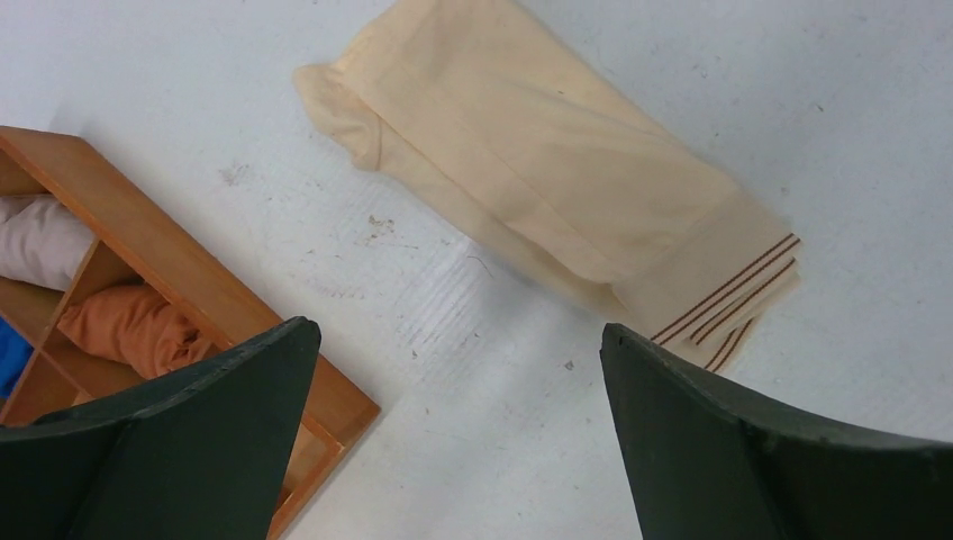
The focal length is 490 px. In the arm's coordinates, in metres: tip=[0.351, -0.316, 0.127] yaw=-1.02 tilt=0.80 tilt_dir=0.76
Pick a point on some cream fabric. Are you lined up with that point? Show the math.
Cream fabric: at (464, 107)
Going straight down, the gripper lands at: (511, 286)
Offset right in the picture: about -0.022 m
Offset up in the picture: about 0.090 m
Picture right, in the arm's axes = (cos(yaw), sin(yaw)) = (cos(-1.02), sin(-1.02)) = (0.523, -0.852)
Picture up, in the arm's axes = (-sin(yaw), cos(yaw)) = (0.852, 0.523)
Move = offset right * picture right + offset up * picture up = -0.022 * (0.523, -0.852) + 0.090 * (0.852, 0.523) = (0.065, 0.066) m
Target = tip + move = (0.351, -0.316) + (0.065, 0.066) = (0.416, -0.250) m
Length of the move = sqrt(0.065^2 + 0.066^2) = 0.093 m
Lined up (within 0.02 m)? 0.093 >= 0.02, so no
